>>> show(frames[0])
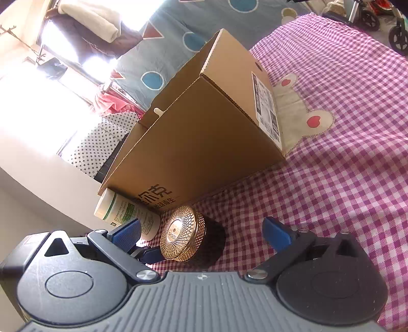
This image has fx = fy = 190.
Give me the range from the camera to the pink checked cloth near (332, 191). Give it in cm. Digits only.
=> 11.3
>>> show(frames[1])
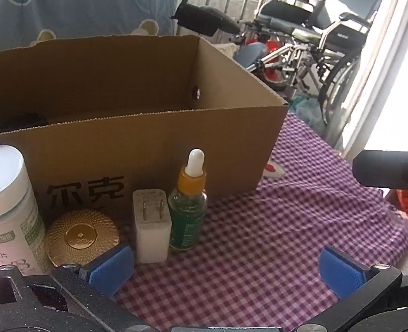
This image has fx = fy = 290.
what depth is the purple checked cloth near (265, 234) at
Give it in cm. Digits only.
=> 26.9
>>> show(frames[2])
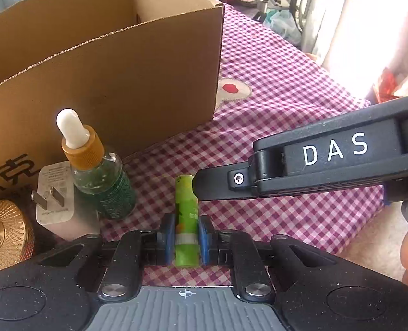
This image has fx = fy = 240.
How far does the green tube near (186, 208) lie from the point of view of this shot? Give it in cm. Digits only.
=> 14.8
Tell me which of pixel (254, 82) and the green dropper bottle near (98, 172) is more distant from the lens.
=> pixel (254, 82)
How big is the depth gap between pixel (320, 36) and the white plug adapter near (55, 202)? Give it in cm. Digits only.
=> 80.7
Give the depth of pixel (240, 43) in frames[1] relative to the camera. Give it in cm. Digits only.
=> 142.8
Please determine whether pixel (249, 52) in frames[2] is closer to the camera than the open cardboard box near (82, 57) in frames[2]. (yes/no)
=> No
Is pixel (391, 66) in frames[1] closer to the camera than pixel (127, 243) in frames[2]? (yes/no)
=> No
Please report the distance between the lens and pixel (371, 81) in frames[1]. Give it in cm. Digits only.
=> 102.3
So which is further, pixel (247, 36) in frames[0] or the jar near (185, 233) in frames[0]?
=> pixel (247, 36) in frames[0]
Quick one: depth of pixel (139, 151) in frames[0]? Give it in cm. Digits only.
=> 18.9
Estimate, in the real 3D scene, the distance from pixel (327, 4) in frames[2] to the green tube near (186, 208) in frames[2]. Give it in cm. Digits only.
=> 112.0
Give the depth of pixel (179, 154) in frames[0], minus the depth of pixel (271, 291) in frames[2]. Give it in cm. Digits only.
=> 12.2
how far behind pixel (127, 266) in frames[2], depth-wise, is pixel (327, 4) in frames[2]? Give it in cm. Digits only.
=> 71.6
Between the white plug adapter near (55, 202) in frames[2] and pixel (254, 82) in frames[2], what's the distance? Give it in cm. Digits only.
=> 21.9
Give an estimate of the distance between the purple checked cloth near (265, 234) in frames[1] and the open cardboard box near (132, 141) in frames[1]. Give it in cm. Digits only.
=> 15.1
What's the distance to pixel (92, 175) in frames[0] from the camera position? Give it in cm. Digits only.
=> 102.8
